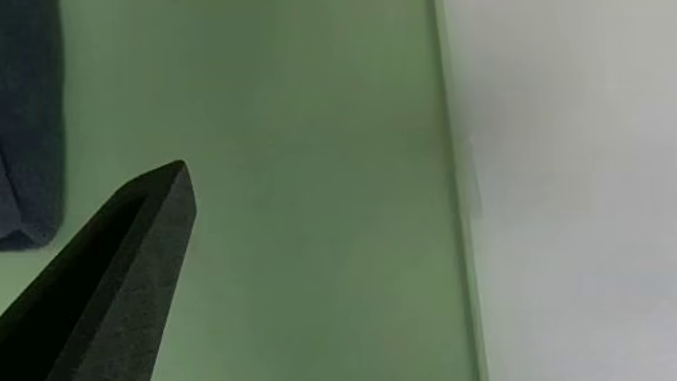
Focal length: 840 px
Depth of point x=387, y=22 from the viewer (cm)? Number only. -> 31.8
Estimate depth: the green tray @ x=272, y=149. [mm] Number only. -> 327
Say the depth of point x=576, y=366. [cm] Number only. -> 29.5
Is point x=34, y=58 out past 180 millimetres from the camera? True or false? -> True
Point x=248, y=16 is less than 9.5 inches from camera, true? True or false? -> False
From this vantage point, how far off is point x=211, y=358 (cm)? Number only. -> 32.9
